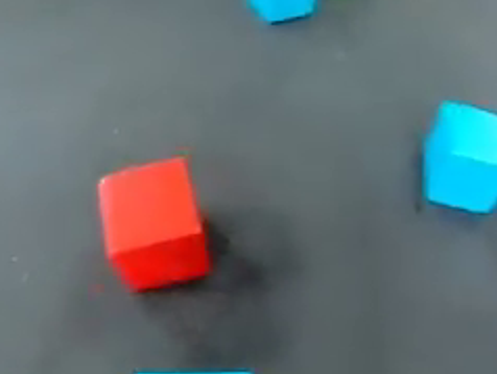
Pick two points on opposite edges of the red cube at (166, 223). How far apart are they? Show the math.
Real span ≈ 3.1 cm
Opposite edges: (103, 238), (201, 215)
Span in pixels = √((201 − 103)² + (238 − 215)²) = 101 px
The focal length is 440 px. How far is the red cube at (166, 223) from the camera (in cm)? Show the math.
Distance from the camera = focal length × real span ÷ span in pixels = 440 × 3.1 ÷ 101 = 13.5 cm
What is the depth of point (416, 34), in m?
0.23
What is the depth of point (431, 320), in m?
0.14
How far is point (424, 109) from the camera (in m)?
0.19
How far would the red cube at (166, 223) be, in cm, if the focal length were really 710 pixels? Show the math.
Distance from the camera = focal length × real span ÷ span in pixels = 710 × 3.1 ÷ 101 = 21.8 cm
